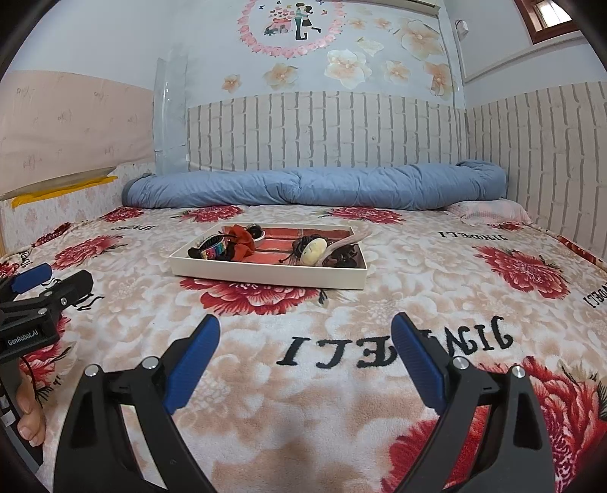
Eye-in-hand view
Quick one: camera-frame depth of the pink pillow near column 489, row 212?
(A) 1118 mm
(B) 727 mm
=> (B)
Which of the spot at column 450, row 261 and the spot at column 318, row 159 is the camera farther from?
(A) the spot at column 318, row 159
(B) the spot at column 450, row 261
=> (A)
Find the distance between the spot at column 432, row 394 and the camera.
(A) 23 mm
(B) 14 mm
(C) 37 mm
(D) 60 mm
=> (D)
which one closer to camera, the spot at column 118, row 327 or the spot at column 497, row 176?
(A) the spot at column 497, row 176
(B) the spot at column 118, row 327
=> (B)
